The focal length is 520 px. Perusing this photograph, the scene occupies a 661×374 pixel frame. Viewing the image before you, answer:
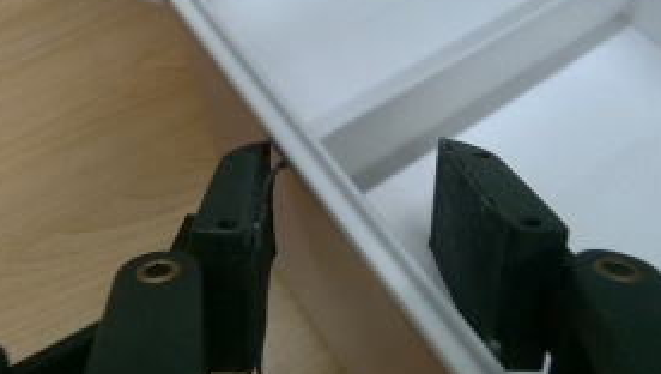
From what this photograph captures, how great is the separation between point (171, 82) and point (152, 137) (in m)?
0.033

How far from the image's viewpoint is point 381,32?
0.142 meters

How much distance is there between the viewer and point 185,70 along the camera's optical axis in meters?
0.259

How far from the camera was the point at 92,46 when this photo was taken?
0.264 metres

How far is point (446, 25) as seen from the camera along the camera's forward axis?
0.483ft

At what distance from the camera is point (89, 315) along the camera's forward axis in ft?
0.661

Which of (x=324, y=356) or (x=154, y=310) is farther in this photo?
(x=324, y=356)

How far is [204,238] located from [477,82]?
0.315 feet

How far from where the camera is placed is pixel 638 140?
14.8 cm

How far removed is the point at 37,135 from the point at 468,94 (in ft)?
0.659

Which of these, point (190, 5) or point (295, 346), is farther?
point (295, 346)

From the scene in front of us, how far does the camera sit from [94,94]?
0.249 m

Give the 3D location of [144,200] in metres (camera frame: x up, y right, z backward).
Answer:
(-0.006, -0.082, -0.225)

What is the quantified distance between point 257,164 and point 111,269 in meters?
0.150

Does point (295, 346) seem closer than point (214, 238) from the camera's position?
No

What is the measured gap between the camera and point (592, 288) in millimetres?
63

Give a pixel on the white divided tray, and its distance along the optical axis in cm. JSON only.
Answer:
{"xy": [559, 49], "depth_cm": 16.3}

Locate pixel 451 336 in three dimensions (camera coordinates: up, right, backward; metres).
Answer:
(-0.020, 0.016, -0.071)
